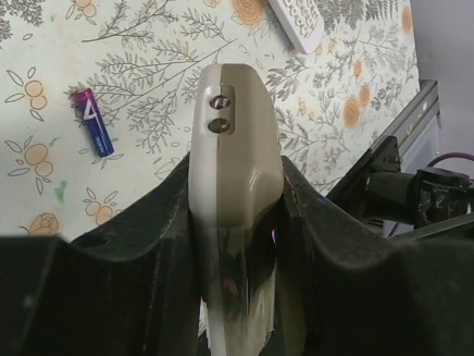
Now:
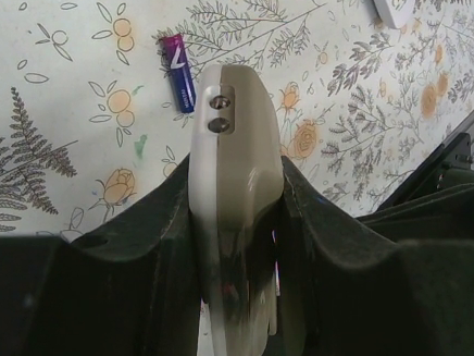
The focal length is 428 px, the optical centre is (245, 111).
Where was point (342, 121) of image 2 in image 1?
hidden
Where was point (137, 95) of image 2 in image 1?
[54, 146]
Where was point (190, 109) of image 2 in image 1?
[106, 152]
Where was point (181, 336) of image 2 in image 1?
on the gripper
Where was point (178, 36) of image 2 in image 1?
[89, 90]
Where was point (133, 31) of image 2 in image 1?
[44, 90]
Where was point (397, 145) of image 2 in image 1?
[322, 156]
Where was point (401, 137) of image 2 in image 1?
[326, 149]
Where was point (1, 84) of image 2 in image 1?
out of view
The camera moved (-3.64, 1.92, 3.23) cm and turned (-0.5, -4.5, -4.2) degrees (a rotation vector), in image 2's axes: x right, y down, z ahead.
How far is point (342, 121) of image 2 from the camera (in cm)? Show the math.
Match in image 1: hidden, so can't triangulate
Estimated depth ≈ 35.8 cm
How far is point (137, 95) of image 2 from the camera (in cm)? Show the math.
Match in image 1: (54, 146)
Lens distortion: small
With the camera's turn undone = (54, 146) rotated by (0.5, 4.5, 4.2) degrees = (91, 129)
Disparity in x = 91 − 137 = -46 px
Pixels from centre = 91 − 245 = -154 px
Depth = (focal length × move right − pixels from centre × move ahead) ÷ disparity = (428 × (-3.64) − (-154) × 3.23) ÷ (-46) = (-1557.92 − (-497.42)) ÷ (-46) = -1060.5 ÷ (-46) = 23.1 cm
